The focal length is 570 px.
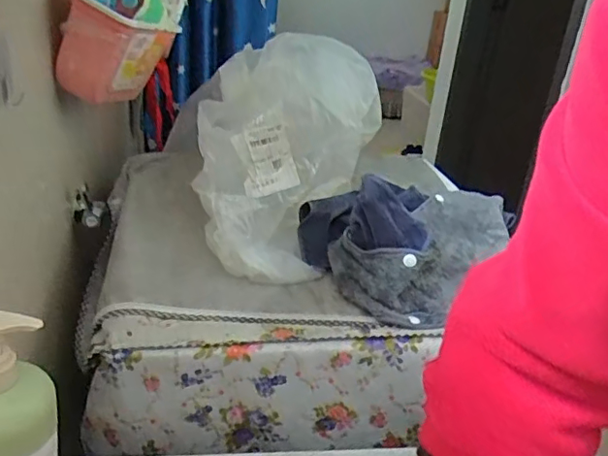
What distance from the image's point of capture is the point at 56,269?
85.0cm

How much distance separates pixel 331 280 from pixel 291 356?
140 mm

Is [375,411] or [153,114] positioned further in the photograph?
[153,114]

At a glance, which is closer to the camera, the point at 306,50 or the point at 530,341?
the point at 530,341

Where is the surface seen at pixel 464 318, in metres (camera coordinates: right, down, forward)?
(0.106, 0.060, 0.372)

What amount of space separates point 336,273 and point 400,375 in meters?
0.148

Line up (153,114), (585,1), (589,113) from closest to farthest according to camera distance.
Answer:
(589,113) < (153,114) < (585,1)

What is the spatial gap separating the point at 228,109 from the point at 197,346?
34.7 cm

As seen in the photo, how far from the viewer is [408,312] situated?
62.7cm

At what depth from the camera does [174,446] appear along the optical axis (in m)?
0.600

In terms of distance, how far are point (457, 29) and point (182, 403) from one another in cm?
239.5

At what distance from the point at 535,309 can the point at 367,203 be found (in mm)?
304

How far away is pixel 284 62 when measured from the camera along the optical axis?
0.732 m

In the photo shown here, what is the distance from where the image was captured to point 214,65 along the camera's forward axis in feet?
4.804

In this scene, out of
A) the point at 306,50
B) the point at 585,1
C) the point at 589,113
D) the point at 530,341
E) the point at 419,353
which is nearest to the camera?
the point at 589,113

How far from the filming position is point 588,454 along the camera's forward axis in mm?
355

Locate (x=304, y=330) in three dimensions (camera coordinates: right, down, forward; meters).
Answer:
(0.001, 0.109, 0.601)

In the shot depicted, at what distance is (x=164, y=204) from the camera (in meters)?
0.839

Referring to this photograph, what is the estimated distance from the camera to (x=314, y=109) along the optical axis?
686 mm

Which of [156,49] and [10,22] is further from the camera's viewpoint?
[156,49]

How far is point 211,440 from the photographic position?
60.7 centimetres

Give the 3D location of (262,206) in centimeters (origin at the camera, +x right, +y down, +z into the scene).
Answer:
(-5.4, -2.8, 72.8)

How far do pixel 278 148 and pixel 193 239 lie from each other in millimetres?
179
